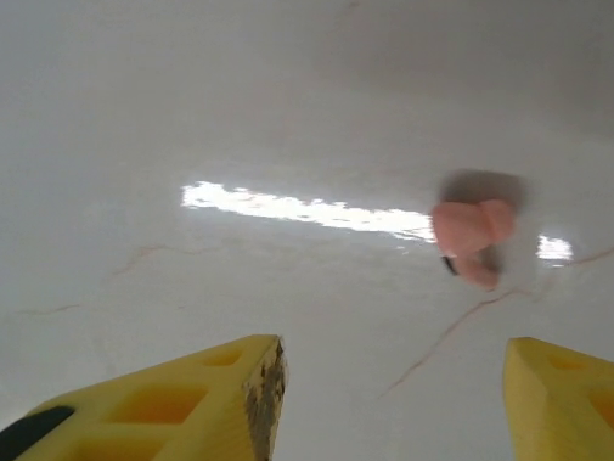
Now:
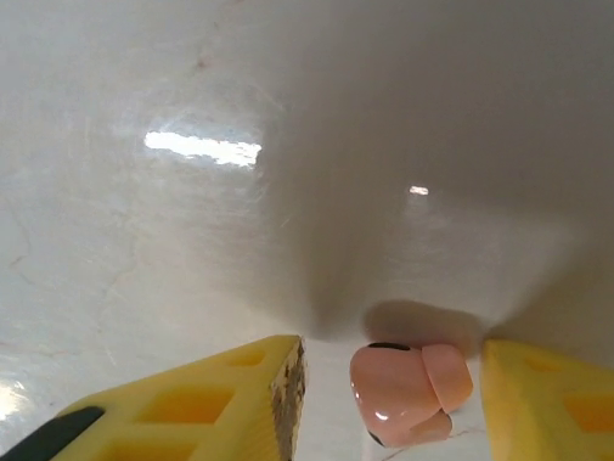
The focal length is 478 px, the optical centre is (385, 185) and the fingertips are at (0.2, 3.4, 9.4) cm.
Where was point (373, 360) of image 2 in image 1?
[447, 210]
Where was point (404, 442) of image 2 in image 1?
[470, 268]
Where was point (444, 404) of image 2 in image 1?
[499, 239]
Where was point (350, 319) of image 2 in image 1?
[428, 183]
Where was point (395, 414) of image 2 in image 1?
[464, 244]
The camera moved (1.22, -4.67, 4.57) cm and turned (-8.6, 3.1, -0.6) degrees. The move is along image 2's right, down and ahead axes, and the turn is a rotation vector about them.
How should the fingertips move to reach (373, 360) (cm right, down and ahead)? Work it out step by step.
Same point in image 1: (447, 210)
Lens distortion: small
With the camera's turn undone = (447, 210) rotated by (8.6, -3.1, 0.6) degrees = (421, 139)
Parallax in y = 139 − 360 = -221 px
Pixels from centre = 139 − 185 = -46 px
Depth = (focal length × move down − pixels from centre × move ahead) / parallax = (478 × (-4.67) − (-46) × 4.57) / (-221) = (-2232.26 − (-210.22)) / (-221) = -2022.04 / (-221) = 9.1 cm
Right of the camera = (x − centre x) × depth / focal length = (373 − 385) × 9.1 / 478 = -0.2 cm
Down from the camera = (y − centre y) × depth / focal length = (360 − 185) × 9.1 / 478 = 3.3 cm
From the fingertips = (right, down, depth) − fingertips = (-0.2, 3.3, 9.1) − (0.2, 3.4, 9.4) = (-0.4, -0.1, -0.3) cm
Would closing now pinch that exact spot? yes
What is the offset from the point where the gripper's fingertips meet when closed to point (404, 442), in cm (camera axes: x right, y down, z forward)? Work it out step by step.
Same point in image 1: (470, 268)
Lens distortion: small
With the camera's turn undone = (470, 268) rotated by (8.6, -3.1, 0.6) degrees = (442, 196)
Parallax in y = 196 − 442 = -246 px
Pixels from centre = 196 − 185 = 11 px
Depth = (focal length × move down − pixels from centre × move ahead) / parallax = (478 × (-4.67) − 11 × 4.57) / (-246) = (-2232.26 − 50.27) / (-246) = -2282.53 / (-246) = 9.3 cm
Right of the camera = (x − centre x) × depth / focal length = (404 − 385) × 9.3 / 478 = 0.4 cm
Down from the camera = (y − centre y) × depth / focal length = (442 − 185) × 9.3 / 478 = 5.0 cm
From the fingertips = (right, down, depth) − fingertips = (0.4, 5.0, 9.3) − (0.2, 3.4, 9.4) = (0.2, 1.6, -0.1) cm
Would closing now pinch that exact spot? maybe
